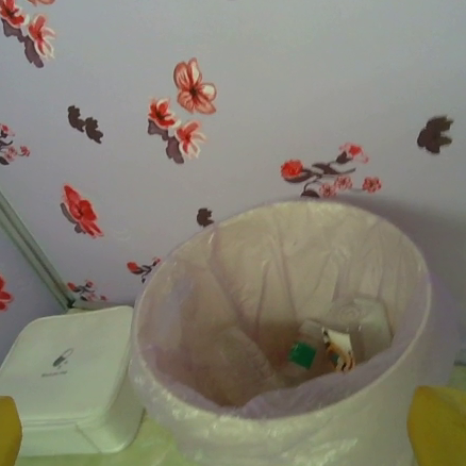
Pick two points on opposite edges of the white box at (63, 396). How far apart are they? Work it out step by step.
True size ≈ 24.7 cm
Endpoints: (55, 316), (69, 453)
Apparent size = √((69 - 55)² + (453 - 316)²) = 138 px
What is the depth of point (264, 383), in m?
0.549
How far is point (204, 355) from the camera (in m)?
0.502
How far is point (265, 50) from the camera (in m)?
0.446
